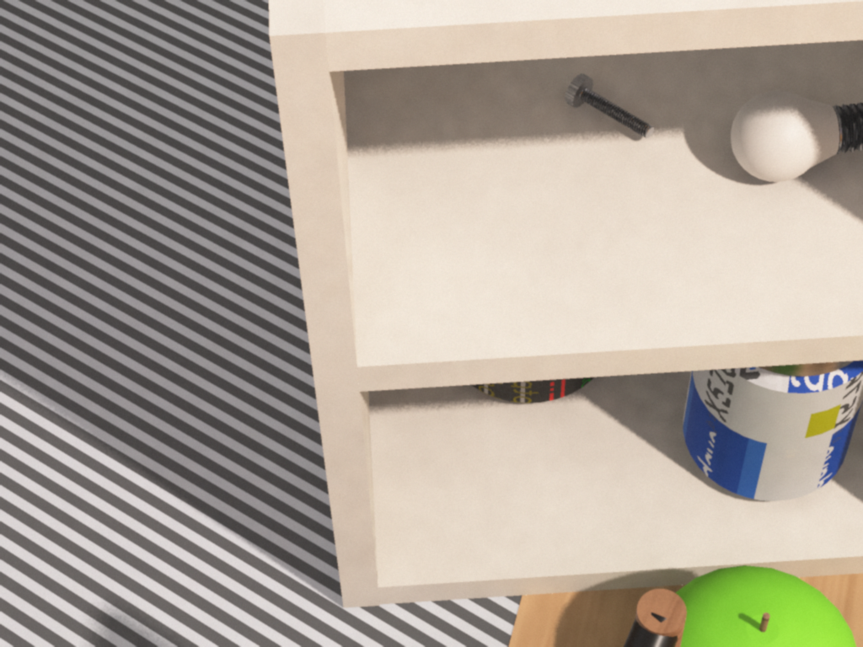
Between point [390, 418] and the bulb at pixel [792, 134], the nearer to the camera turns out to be the bulb at pixel [792, 134].
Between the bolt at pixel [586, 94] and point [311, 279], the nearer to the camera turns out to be point [311, 279].
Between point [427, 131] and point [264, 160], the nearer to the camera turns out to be point [427, 131].
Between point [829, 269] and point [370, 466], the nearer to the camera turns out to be point [829, 269].
